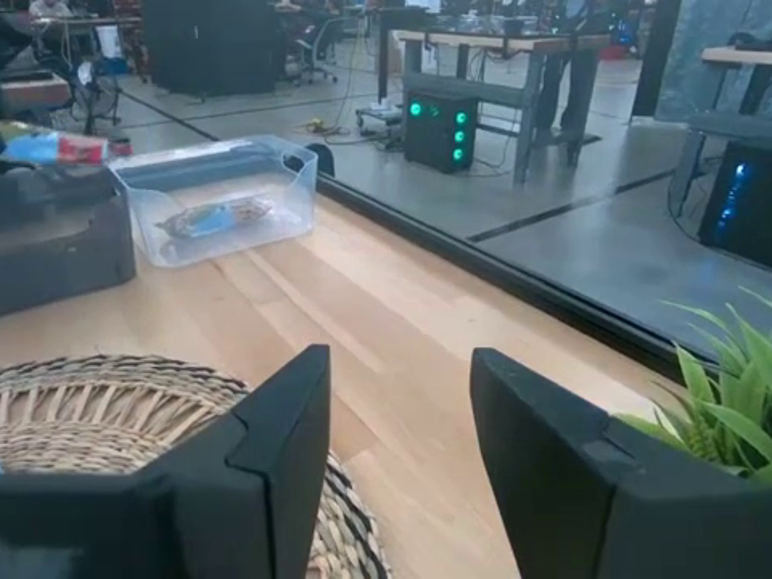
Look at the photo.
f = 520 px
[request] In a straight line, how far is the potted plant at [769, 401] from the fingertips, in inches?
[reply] 4 in away.
